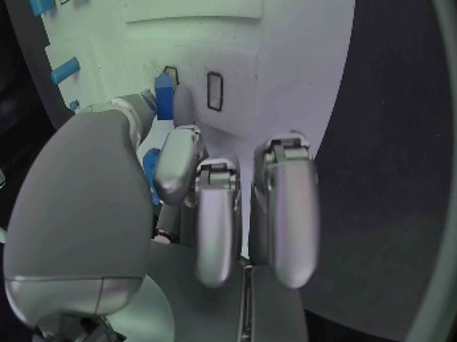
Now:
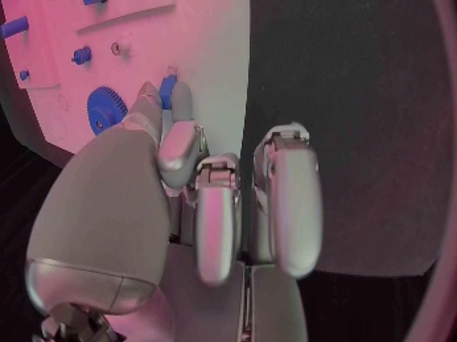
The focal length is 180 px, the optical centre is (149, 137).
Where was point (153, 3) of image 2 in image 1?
[226, 127]
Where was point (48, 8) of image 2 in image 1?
[102, 58]
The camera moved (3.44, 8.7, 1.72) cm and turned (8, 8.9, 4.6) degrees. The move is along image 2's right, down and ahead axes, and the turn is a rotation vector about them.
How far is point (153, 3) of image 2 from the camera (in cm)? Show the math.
Same point in image 1: (226, 127)
Lens distortion: too large to triangulate
Depth ~ 11.8 cm
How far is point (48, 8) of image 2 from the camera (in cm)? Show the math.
Same point in image 1: (102, 58)
Lens distortion: too large to triangulate
Depth ~ 18.1 cm
